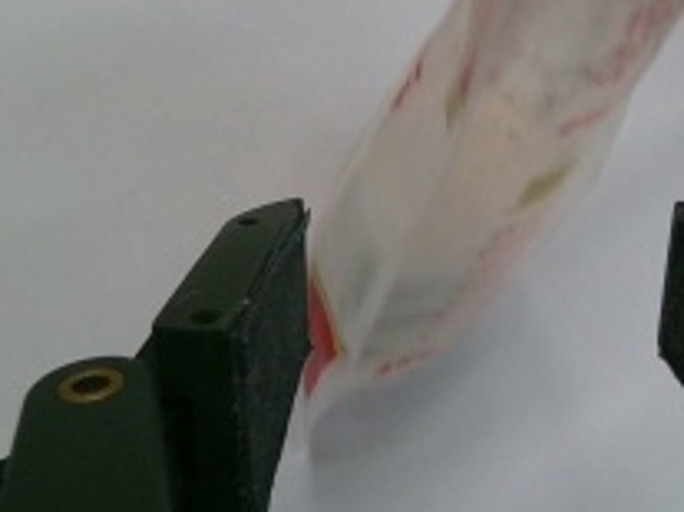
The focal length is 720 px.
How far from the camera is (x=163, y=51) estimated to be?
25.3 cm

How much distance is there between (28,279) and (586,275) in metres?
0.18

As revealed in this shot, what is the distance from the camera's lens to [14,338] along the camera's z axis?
201 mm

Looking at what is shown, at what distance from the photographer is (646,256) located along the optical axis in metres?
0.25

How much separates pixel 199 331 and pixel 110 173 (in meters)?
0.17

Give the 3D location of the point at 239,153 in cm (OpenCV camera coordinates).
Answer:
(-3.3, -3.4, 24.0)

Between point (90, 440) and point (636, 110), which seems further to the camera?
point (636, 110)

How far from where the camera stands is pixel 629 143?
0.909 feet

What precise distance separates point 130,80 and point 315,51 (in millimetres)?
66

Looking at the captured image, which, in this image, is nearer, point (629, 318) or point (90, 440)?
point (90, 440)

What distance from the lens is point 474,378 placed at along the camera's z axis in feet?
0.72

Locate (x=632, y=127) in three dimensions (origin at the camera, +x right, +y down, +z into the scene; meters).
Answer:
(0.119, -0.053, 0.281)

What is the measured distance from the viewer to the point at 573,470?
0.21 metres

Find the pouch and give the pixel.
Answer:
(527, 97)

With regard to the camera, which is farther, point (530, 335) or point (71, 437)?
point (530, 335)

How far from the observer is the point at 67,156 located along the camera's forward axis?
22.8 cm

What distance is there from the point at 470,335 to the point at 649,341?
6.6cm

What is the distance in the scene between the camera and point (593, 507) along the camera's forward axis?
0.679 ft
